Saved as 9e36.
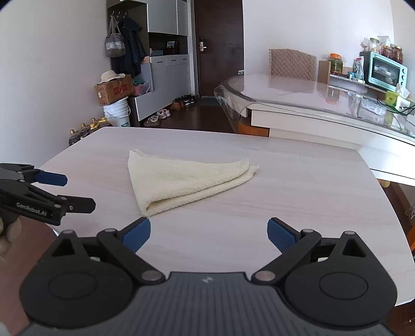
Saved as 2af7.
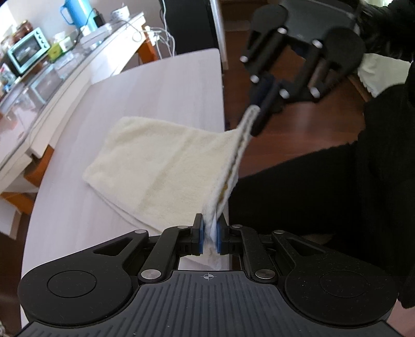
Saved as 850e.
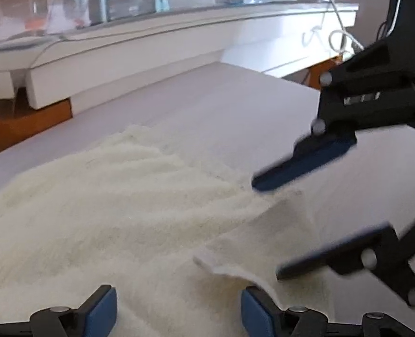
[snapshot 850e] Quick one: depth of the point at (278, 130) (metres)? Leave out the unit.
0.34
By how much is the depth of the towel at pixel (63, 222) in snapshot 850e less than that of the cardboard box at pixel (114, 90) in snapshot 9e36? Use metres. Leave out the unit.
1.58
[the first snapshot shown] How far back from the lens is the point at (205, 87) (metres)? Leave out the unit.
3.45
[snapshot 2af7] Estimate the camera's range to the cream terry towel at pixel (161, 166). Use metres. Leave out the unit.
0.25
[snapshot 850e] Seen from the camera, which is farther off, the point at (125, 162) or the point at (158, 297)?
point at (125, 162)
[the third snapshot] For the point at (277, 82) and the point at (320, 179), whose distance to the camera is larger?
point at (277, 82)
